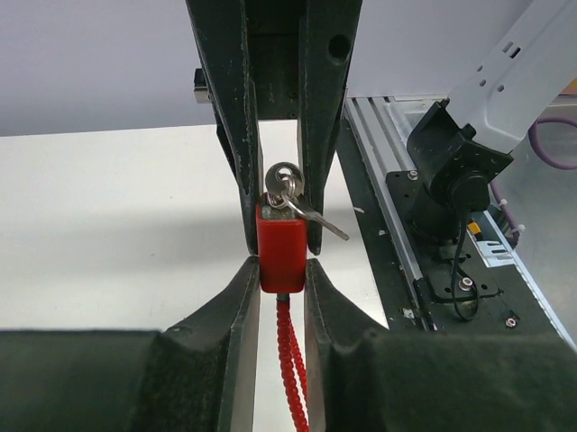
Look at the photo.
For the red lock at [281, 231], the width is 17 millimeters.
Taking its longest dimension, the red lock at [281, 231] measures about 32 millimeters.
